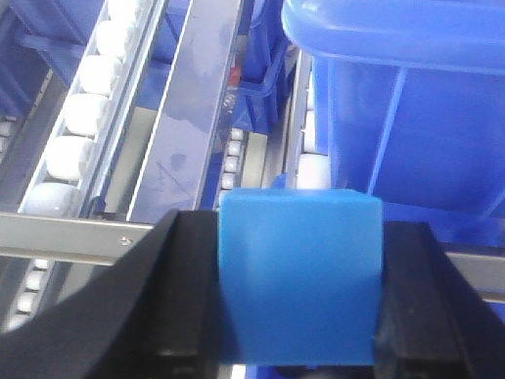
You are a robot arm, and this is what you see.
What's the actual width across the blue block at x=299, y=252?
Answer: approximately 33 mm
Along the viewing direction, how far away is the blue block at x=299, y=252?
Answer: approximately 98 mm
